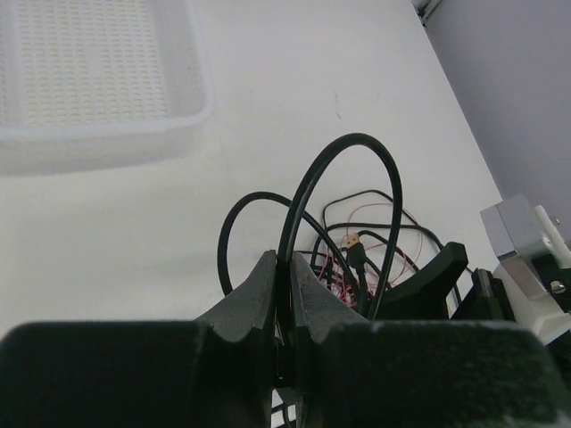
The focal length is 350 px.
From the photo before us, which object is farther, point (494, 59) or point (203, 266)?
point (494, 59)

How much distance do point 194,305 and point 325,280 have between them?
17.8 cm

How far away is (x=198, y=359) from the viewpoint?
0.04 m

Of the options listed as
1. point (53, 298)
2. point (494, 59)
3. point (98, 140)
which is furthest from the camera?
point (494, 59)

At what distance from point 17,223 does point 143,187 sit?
0.14 metres

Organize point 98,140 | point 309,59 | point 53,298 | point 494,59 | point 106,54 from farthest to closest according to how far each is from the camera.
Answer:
point 494,59, point 309,59, point 106,54, point 98,140, point 53,298

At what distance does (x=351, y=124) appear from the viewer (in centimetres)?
59.3

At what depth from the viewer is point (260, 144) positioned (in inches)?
20.81

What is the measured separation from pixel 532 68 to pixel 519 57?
0.03 meters

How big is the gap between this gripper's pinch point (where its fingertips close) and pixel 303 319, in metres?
0.07

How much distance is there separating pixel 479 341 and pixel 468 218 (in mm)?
658

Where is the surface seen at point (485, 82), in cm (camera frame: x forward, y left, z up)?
(70.8, -44.1, 29.5)

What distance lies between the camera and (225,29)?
22.80 inches

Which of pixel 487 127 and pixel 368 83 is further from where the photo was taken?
pixel 487 127

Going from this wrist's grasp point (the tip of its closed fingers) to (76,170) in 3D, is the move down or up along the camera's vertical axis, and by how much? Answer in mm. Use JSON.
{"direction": "up", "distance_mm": 84}

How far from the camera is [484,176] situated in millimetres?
650

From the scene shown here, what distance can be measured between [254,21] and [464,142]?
0.45m

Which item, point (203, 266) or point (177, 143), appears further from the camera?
point (177, 143)

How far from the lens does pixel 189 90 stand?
453mm

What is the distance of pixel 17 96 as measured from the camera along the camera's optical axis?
439mm

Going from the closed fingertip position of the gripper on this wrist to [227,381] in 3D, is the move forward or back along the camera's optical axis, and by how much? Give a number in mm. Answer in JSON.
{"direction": "back", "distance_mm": 101}

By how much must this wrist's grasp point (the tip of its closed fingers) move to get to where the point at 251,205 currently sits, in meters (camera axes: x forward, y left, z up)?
(0.344, 0.035, 0.042)

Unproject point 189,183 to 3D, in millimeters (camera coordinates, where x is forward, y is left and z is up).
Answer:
(478, 119, 55)

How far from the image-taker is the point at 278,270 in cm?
13.1

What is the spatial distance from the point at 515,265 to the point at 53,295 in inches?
17.20

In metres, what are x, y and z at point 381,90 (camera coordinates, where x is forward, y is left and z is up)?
(0.641, -0.197, 0.248)

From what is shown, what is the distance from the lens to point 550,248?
0.16 metres
